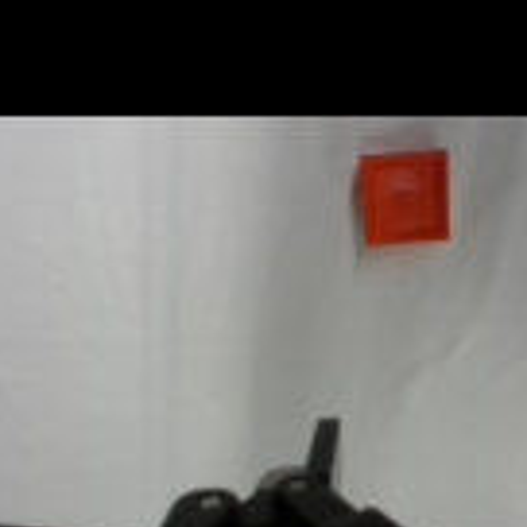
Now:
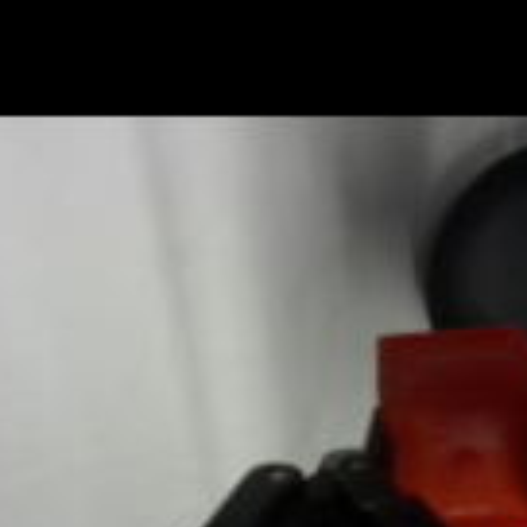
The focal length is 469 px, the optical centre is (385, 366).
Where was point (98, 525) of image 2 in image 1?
[212, 393]
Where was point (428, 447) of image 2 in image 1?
out of view
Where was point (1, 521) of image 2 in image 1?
[119, 367]
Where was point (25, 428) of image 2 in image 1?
[171, 276]
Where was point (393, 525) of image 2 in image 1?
on the gripper
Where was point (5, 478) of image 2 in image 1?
[136, 324]
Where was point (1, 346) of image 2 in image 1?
[174, 185]
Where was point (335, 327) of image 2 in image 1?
[508, 244]
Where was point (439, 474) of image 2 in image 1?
out of view
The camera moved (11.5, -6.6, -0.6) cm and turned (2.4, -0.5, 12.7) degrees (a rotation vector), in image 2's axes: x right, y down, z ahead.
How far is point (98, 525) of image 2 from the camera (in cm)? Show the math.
Match in image 1: (212, 393)
Lens distortion: small
Corrected for the turn = (212, 393) rotated by (-2.4, 0.5, -12.7) degrees = (228, 450)
Shift in x = 228 - 98 = 130 px
Pixels from centre = 228 - 385 = -157 px
Depth = (focal length · move right - pixels from centre · move ahead) / shift = (469 · 11.5 - (-157) · (-0.6)) / 130 = (5393.5 - 94.2) / 130 = 5299.3 / 130 = 40.8 cm
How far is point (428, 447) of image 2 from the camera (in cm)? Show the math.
Match in image 1: out of view, so can't triangulate
Depth by eye ≈ 13.0 cm
